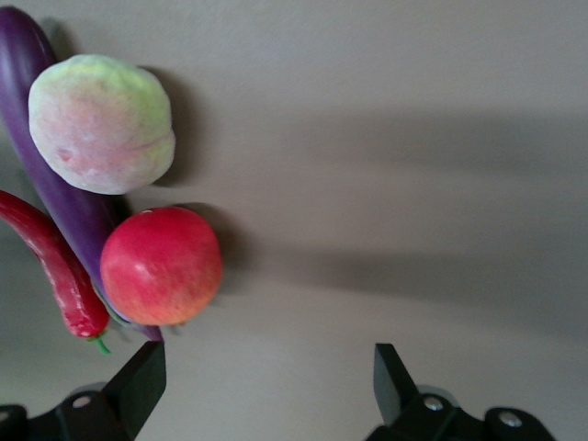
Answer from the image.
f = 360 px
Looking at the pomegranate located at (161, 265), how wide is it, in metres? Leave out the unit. 0.074
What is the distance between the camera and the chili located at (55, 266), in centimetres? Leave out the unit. 28.1
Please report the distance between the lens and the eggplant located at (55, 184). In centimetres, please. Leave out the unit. 23.0
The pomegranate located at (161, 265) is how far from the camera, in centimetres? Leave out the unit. 21.1
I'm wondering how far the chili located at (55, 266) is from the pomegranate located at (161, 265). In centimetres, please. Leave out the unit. 13.2
